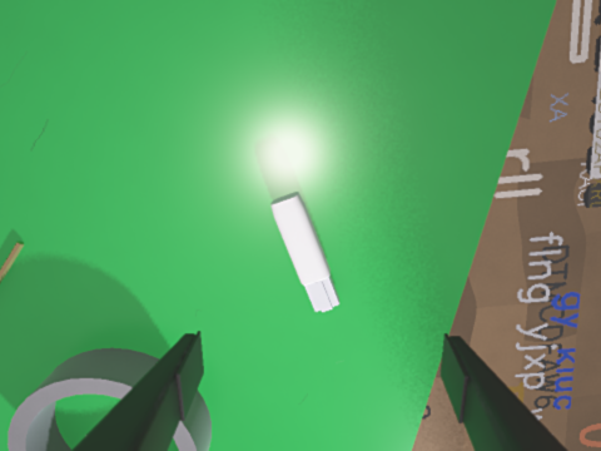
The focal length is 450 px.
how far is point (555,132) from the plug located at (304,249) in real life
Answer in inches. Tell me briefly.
Around 4.6 in.
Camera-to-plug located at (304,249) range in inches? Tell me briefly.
7.6 in from the camera.
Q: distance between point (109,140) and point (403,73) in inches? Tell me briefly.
Approximately 5.0 in.
